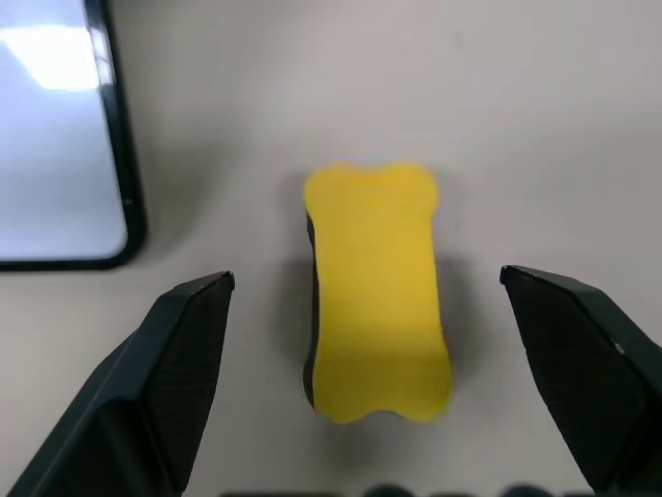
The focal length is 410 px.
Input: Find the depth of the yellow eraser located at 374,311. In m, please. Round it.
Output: 0.10 m
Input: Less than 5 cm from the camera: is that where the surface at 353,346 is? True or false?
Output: False
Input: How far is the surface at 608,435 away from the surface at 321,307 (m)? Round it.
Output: 0.06 m
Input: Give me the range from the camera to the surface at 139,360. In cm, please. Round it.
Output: 6 cm
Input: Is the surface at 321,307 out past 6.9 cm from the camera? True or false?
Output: True
